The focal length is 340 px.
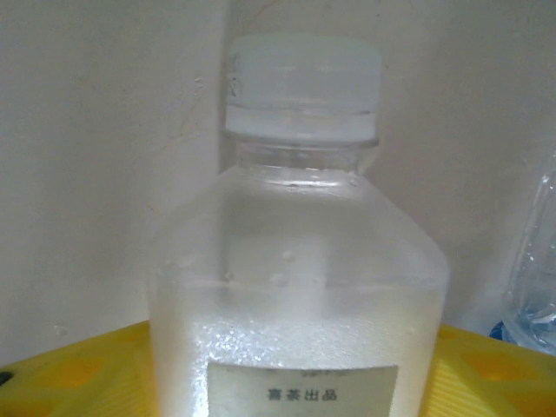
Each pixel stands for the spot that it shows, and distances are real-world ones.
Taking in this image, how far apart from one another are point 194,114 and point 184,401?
0.07 meters

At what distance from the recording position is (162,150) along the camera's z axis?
102 millimetres

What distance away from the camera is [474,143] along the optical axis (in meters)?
0.10

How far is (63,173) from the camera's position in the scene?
0.10 m

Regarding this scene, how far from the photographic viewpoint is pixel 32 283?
0.381ft

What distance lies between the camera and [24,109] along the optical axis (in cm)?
9.8

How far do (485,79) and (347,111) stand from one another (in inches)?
2.02

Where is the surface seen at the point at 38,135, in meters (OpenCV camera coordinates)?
(-0.071, -0.022, 0.100)

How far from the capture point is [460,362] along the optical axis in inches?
2.61

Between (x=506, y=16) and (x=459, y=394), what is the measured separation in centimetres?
9.4

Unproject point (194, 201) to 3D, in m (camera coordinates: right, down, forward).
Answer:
(-0.026, -0.002, 0.106)

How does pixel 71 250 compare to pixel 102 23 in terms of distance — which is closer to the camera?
pixel 102 23

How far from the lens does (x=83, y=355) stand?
0.235 feet

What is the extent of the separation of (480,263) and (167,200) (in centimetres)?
10.6

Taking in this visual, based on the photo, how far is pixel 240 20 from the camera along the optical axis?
0.297 ft

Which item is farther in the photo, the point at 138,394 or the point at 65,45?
the point at 65,45

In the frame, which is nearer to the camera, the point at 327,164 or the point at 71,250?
the point at 327,164

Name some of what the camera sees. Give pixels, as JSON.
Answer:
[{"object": "clear white-capped bottle", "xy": [300, 261]}]
